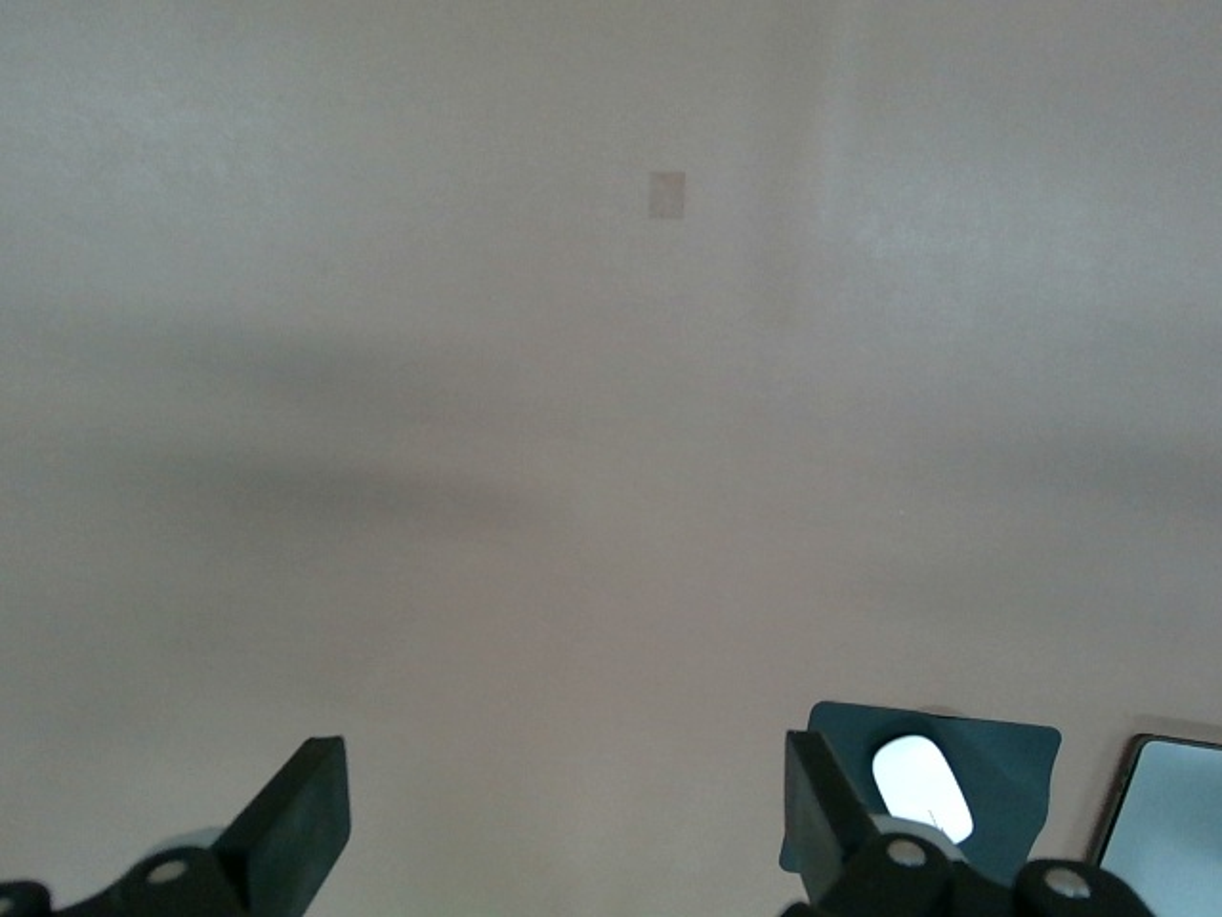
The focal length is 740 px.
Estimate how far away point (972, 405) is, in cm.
52.3
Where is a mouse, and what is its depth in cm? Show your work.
Pixel: (921, 784)
Edge pixels: (888, 808), (956, 777)
Apparent span = sqrt((956 - 888)^2 + (808 - 777)^2) = 75 px
Actual span ≈ 5.8 cm
Distance from the camera = focal length * actual span / apparent span = 740 * 5.8 / 75 = 57.2 cm
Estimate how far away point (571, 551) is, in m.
0.550
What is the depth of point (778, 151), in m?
0.480
